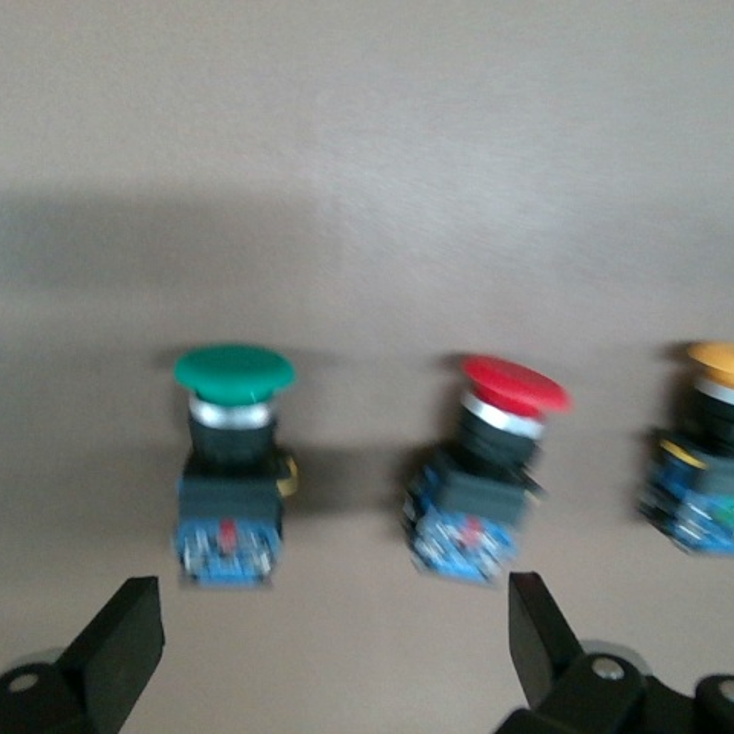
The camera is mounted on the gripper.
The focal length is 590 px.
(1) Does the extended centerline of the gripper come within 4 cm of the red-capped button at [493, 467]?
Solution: no
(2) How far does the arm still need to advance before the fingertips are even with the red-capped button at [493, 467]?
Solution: 4.8 cm
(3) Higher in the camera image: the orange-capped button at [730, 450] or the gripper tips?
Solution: the orange-capped button at [730, 450]
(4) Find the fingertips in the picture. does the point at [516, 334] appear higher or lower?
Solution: higher
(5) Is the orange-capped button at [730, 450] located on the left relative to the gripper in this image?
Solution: no
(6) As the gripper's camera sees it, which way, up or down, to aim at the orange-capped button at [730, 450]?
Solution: up
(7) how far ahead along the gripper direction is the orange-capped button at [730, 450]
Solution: 6.1 cm
